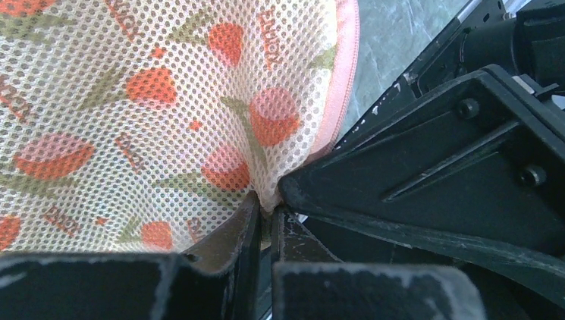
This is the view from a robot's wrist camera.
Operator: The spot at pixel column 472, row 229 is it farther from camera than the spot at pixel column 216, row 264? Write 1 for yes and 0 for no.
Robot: 1
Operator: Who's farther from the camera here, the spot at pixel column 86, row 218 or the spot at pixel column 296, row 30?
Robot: spot at pixel column 86, row 218
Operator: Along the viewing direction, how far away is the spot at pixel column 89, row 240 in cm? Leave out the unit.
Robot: 15.5
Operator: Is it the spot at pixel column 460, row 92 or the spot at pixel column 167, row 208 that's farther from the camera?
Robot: spot at pixel column 167, row 208
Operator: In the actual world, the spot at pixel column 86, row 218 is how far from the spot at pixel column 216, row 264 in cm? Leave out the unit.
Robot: 11.4
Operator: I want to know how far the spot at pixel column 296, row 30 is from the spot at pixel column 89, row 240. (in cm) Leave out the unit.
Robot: 13.5
